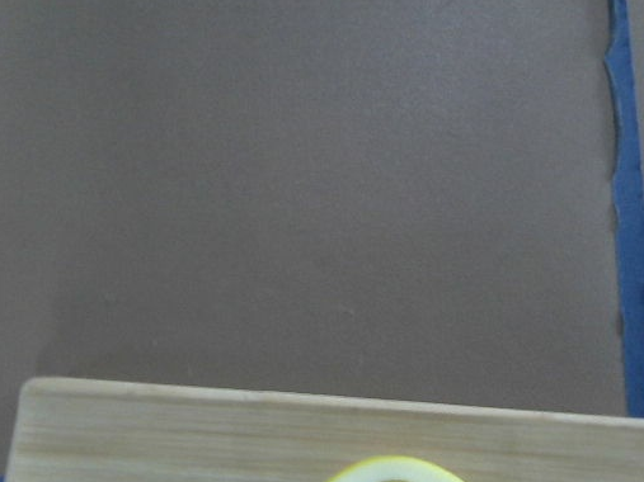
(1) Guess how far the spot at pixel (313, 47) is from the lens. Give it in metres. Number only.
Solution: 0.203
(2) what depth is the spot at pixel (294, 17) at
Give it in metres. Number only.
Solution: 0.206
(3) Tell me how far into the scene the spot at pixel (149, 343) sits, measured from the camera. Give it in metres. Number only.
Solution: 0.184
